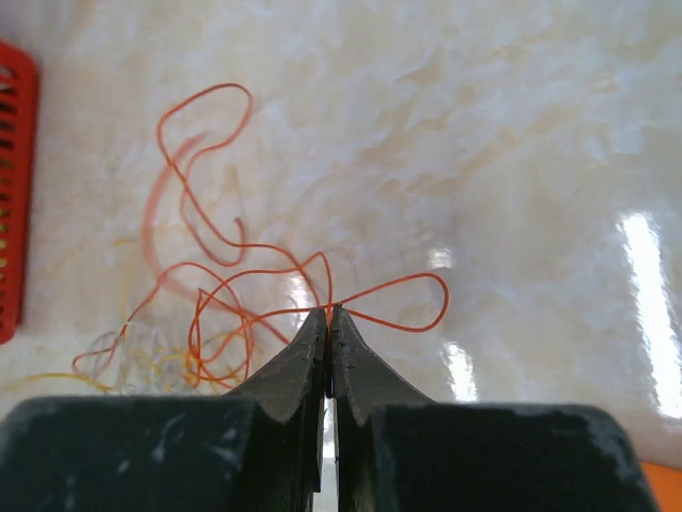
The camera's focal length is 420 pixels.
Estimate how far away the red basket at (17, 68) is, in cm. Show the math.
Actual size ≈ 23.7 cm
Edges: (18, 50), (18, 323)
Size in pixels = 323 − 50 = 273 px
Depth = focal length × actual size / size in pixels = 420 × 23.7 / 273 = 36.5 cm
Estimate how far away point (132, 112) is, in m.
0.311
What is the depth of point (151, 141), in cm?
30.4
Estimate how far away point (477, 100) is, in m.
0.209
